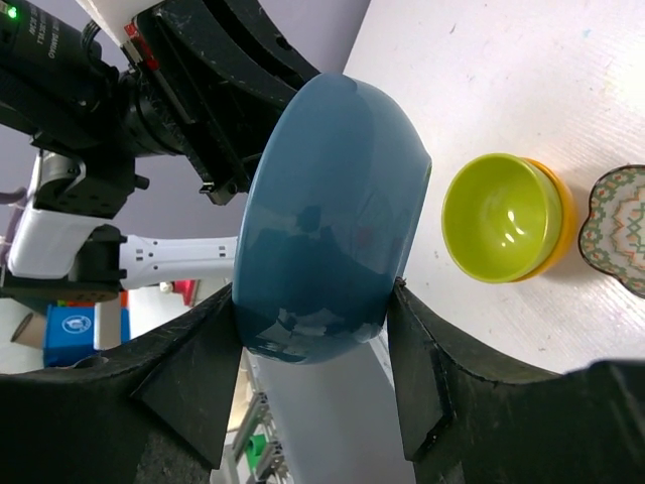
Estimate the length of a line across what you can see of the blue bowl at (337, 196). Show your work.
Physical span ≈ 9.8 cm
Edge pixels: (288, 361), (370, 85)
Apparent span = √((370 − 288)² + (361 − 85)²) = 288 px
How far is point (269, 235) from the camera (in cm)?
11.0
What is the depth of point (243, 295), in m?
0.12
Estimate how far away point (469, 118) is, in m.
0.46
